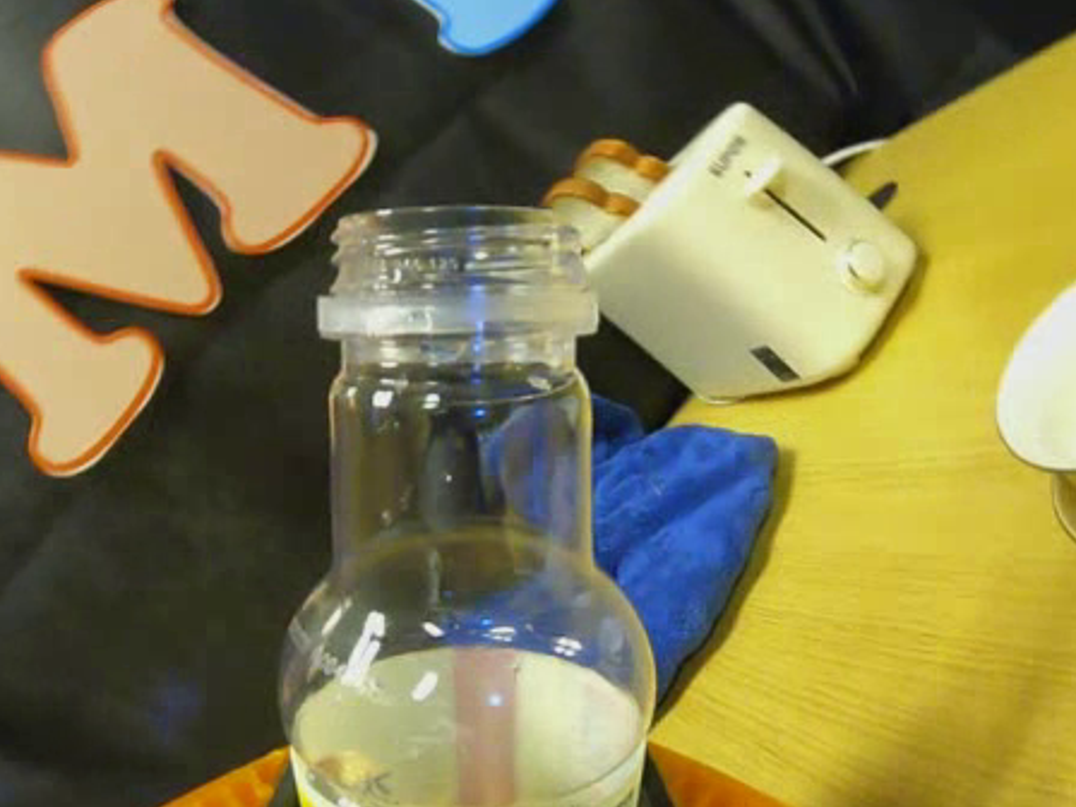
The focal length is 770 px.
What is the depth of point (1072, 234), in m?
0.290
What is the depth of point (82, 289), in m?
0.475
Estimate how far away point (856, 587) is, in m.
0.280
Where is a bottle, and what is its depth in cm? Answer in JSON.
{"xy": [469, 666], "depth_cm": 9.6}
